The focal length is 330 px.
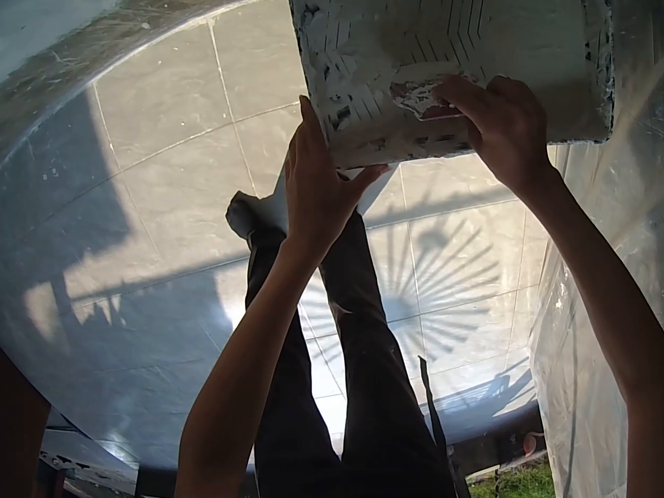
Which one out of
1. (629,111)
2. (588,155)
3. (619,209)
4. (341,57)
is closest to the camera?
(341,57)

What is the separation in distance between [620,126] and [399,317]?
3.075 ft

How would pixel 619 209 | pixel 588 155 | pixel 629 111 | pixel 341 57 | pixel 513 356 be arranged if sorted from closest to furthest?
1. pixel 341 57
2. pixel 629 111
3. pixel 619 209
4. pixel 588 155
5. pixel 513 356

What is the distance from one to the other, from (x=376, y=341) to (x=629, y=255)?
55.4cm

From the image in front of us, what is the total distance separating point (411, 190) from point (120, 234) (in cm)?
96.4

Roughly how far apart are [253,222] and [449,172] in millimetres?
570

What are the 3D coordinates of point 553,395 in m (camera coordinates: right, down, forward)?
(0.774, 0.532, 0.886)

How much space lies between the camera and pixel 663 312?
13.16 inches

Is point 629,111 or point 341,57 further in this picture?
point 629,111

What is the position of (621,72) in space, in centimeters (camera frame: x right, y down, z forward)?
(52.8, -36.5, 37.4)

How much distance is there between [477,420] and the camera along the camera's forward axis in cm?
164.0

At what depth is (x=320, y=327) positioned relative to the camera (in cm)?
118.2

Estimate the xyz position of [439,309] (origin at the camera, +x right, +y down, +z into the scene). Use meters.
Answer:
(0.395, 0.225, 1.150)

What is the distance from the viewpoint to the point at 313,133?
335 millimetres

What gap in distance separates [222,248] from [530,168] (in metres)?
0.91

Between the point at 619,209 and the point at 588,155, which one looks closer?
the point at 619,209

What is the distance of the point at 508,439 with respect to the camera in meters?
1.64

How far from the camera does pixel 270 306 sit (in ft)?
0.98

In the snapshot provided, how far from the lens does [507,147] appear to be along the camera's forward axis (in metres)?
0.25

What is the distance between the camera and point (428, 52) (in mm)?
311

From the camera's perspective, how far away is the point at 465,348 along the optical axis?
127.9 centimetres

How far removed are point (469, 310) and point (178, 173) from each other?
1.12 metres
